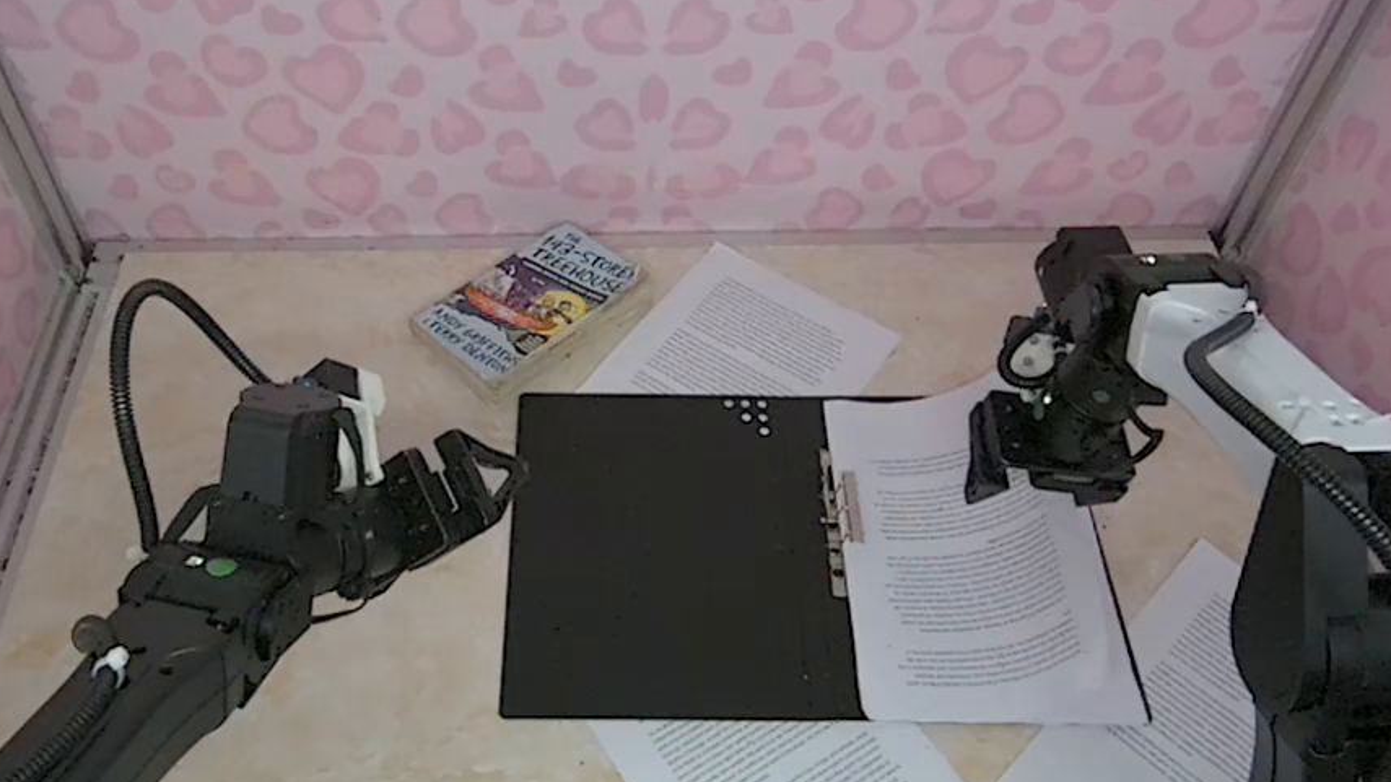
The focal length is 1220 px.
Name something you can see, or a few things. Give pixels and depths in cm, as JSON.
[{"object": "colourful paperback book", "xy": [536, 296], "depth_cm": 115.9}]
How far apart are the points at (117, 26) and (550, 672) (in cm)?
67.1
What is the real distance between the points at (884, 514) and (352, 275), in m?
0.56
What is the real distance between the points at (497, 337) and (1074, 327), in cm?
53.0
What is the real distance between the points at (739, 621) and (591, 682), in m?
0.13
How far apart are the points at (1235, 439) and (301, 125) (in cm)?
84.5
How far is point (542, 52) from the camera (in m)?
1.10
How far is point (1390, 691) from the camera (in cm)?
55.1
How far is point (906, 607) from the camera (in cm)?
97.1
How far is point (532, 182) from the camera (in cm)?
121.5
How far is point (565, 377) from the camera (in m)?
1.12
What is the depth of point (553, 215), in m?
1.25
